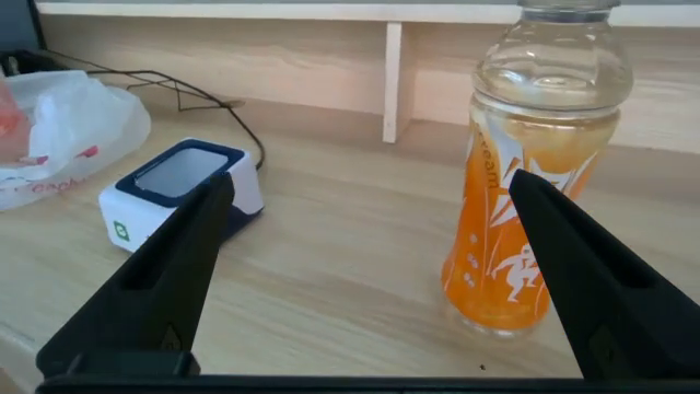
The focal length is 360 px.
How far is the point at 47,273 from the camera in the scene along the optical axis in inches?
12.31

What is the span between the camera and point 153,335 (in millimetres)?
70

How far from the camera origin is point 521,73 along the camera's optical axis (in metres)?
0.159

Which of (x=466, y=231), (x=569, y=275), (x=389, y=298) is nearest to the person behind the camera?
(x=569, y=275)

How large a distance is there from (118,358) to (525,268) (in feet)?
0.609

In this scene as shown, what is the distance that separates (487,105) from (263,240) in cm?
23.6

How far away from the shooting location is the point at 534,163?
0.160 metres

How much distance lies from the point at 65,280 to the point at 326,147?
1.049ft

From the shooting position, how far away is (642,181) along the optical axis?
39.4 centimetres

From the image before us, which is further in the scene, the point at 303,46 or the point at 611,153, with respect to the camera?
the point at 303,46

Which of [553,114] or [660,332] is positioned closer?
[660,332]

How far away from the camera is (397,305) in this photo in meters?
0.266

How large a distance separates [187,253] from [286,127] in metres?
0.506

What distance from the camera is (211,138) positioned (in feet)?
1.786

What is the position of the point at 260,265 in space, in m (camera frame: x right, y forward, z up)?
(-0.076, 0.308, -0.058)

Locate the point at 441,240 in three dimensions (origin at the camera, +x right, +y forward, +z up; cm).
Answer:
(8.3, 32.5, -3.8)

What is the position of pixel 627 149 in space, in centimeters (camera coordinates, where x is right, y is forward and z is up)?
(35.2, 45.4, 6.2)

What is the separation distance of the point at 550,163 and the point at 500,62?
0.052 m

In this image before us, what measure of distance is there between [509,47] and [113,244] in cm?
36.5

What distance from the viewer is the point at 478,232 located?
196 millimetres

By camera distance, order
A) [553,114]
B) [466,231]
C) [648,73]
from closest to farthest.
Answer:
[553,114] → [466,231] → [648,73]

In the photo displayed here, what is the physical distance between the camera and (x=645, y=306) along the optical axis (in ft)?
0.226
